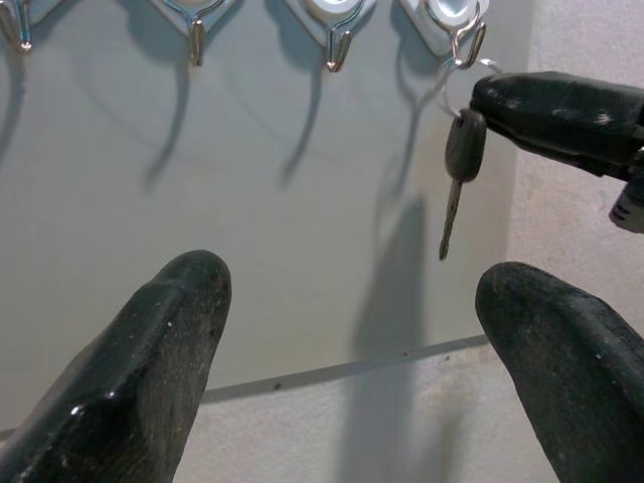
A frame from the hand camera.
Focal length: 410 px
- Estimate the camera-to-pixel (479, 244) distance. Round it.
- ~25 cm.
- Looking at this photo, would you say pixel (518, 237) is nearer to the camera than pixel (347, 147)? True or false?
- False.
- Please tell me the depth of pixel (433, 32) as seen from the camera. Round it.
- ~21 cm.
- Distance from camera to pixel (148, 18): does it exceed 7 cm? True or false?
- True.
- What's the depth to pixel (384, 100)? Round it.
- ~21 cm.
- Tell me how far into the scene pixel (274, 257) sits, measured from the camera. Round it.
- ~21 cm.
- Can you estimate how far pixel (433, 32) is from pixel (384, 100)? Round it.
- ~4 cm.
